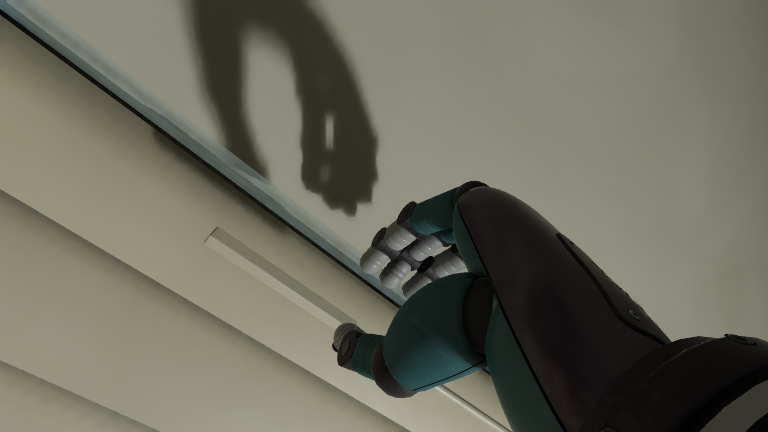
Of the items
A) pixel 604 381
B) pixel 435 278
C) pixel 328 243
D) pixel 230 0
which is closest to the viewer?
pixel 604 381

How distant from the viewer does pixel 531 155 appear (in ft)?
1.11

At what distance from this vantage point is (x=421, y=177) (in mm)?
285

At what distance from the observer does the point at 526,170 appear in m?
0.34

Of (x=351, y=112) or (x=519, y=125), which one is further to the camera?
(x=519, y=125)

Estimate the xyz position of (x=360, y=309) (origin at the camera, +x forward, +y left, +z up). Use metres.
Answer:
(0.307, 0.022, -0.086)

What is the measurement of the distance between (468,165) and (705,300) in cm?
43.9

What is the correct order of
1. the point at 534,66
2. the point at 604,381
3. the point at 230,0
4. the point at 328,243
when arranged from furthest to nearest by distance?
the point at 534,66 > the point at 328,243 > the point at 230,0 > the point at 604,381

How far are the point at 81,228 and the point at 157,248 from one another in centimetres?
4.4

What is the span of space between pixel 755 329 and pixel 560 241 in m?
0.70

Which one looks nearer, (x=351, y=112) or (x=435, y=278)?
(x=435, y=278)

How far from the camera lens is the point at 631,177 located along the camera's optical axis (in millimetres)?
408

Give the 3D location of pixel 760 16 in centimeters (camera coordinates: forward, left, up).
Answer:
(58.2, -65.6, 34.8)

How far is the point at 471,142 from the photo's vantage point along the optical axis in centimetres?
30.9

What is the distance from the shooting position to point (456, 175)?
0.30 metres

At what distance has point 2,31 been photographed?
0.716 feet

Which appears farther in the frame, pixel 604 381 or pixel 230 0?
pixel 230 0

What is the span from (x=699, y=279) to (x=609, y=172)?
0.769 feet

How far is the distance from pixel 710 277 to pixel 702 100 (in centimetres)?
25.6

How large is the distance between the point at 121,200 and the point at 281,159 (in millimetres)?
112

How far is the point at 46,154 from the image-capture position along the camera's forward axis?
21.5 centimetres

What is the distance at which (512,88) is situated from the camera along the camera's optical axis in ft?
1.09

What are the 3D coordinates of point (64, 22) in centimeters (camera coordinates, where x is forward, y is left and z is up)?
(19.1, 18.3, 11.1)
